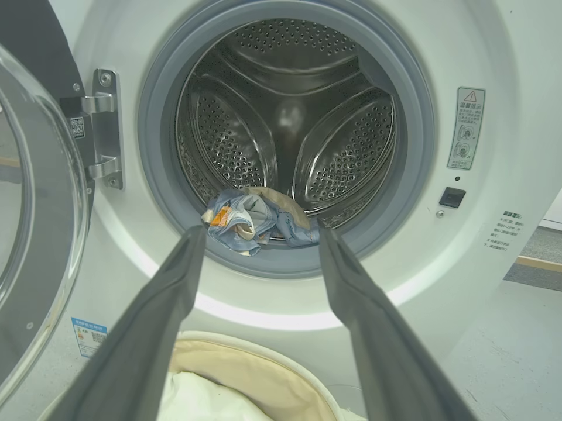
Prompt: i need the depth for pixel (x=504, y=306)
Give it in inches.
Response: 38.6 inches

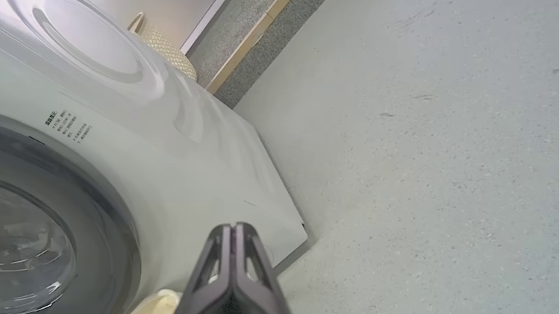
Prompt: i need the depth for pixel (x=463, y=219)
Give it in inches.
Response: 21.1 inches

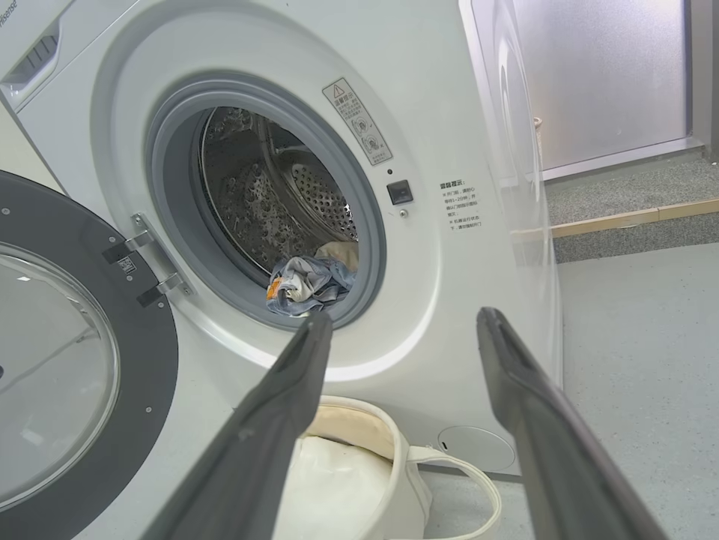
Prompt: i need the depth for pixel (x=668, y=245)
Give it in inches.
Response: 33.5 inches

